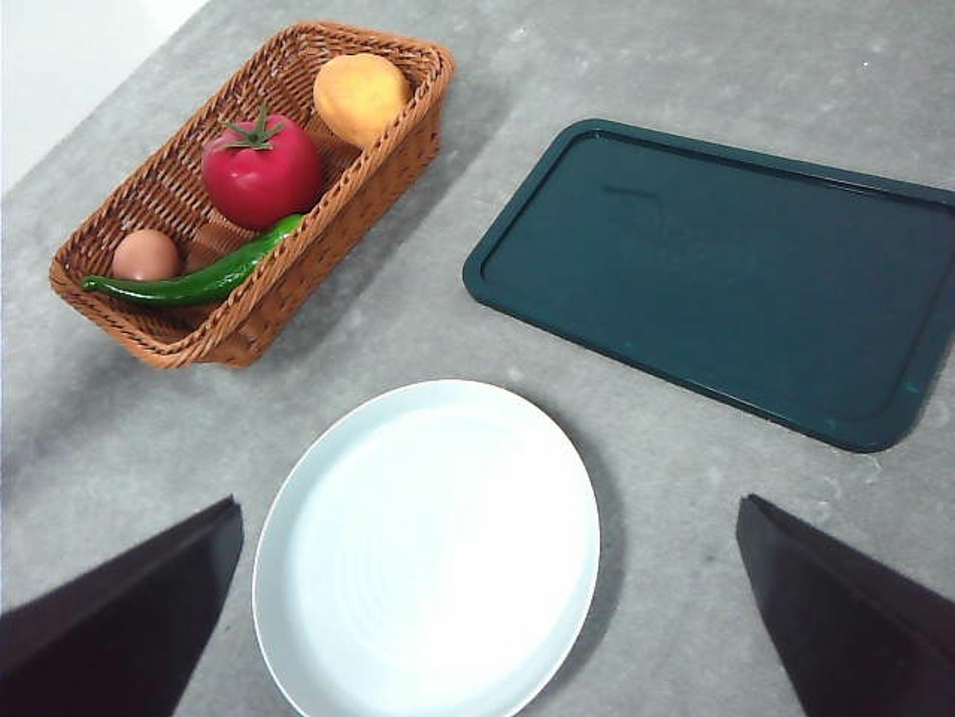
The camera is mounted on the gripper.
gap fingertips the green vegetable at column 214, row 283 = 39.3 centimeters
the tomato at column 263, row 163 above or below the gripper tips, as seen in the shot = Above
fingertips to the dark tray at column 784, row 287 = 30.0 centimeters
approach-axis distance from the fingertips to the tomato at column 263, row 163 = 36.9 centimeters
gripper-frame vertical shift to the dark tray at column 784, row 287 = Down: 2.6 centimeters
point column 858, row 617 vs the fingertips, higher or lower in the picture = Lower
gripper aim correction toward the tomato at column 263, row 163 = Left: 15.3 centimeters, then up: 2.9 centimeters
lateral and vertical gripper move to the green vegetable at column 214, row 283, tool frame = Left: 18.7 centimeters, then down: 4.7 centimeters
